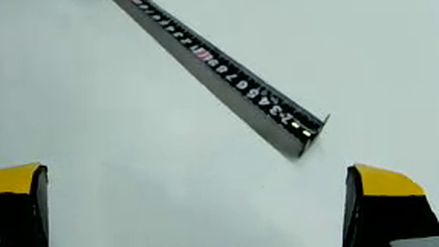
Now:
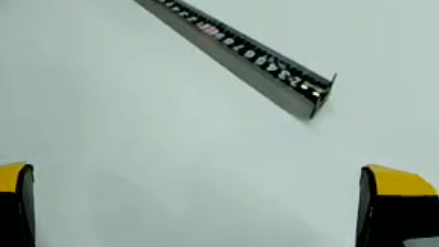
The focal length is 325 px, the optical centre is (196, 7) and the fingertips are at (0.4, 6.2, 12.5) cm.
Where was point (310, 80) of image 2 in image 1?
[302, 118]
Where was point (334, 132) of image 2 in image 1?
[321, 173]
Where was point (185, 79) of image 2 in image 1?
[174, 105]
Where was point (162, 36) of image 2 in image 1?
[155, 54]
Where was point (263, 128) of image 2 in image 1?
[250, 163]
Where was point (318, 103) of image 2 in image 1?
[308, 143]
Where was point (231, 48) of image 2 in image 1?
[224, 77]
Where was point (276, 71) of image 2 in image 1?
[267, 106]
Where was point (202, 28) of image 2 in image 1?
[196, 52]
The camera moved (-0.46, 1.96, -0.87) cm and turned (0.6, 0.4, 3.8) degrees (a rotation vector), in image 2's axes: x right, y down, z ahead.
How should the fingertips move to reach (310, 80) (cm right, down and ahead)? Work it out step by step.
Match in image 1: (302, 118)
Lens distortion: too large to triangulate
Depth ≈ 19.5 cm
Right of the camera ≈ 7.3 cm
Down from the camera ≈ 4.6 cm
Offset = (right, down, depth) − fingertips = (7.3, 4.6, 19.5) − (0.4, 6.2, 12.5) = (6.9, -1.6, 7.0) cm
If I closed now, would that point be between the fingertips? no
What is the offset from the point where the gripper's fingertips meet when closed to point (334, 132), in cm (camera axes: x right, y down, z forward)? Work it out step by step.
Match in image 1: (321, 173)
Lens distortion: too large to triangulate
Depth ≈ 17.3 cm
Right of the camera ≈ 8.3 cm
Down from the camera ≈ 7.5 cm
Offset = (right, down, depth) − fingertips = (8.3, 7.5, 17.3) − (0.4, 6.2, 12.5) = (7.9, 1.3, 4.8) cm
If I closed now, would that point be between the fingertips? no
